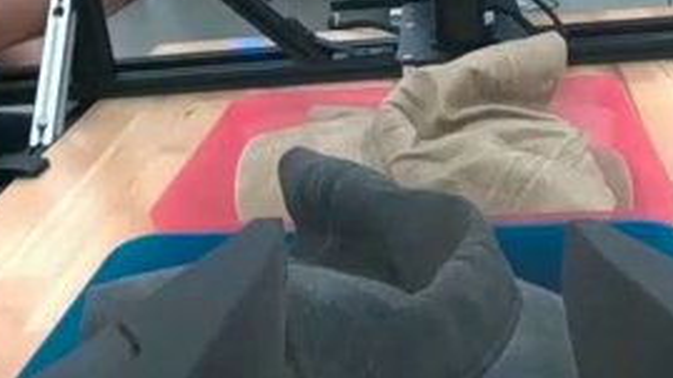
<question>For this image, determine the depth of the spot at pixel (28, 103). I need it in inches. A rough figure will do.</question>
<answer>32 inches</answer>
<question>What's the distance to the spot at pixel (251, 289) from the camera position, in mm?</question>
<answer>82 millimeters</answer>
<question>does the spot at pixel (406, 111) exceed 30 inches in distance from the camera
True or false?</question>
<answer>false</answer>
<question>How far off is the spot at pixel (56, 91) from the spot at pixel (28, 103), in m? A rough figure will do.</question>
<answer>0.10 meters</answer>
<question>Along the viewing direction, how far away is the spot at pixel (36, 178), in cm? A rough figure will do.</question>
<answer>65 centimeters</answer>
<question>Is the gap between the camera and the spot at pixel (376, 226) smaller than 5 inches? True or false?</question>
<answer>false</answer>
